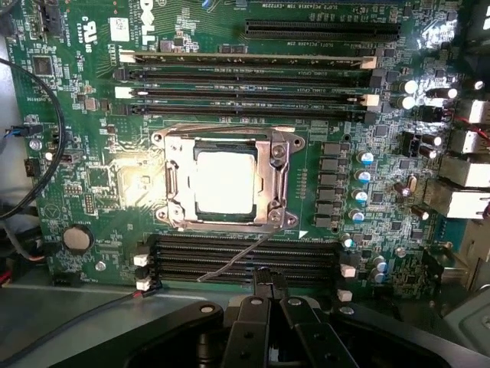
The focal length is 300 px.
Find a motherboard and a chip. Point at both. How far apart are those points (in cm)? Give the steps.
Motherboard: at (233, 124), depth: about 19.7 cm
Chip: at (41, 63), depth: about 19.3 cm
Difference across the image: about 13.1 cm
Depth difference = 19.7 - 19.3 = 0.4 cm
Distance = sqrt(difference across the image^2 + depth difference^2) = sqrt(13.1^2 + 0.4^2) = 13.1 cm
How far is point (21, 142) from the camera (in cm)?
22.6
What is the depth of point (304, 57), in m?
0.158
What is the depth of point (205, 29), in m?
0.183
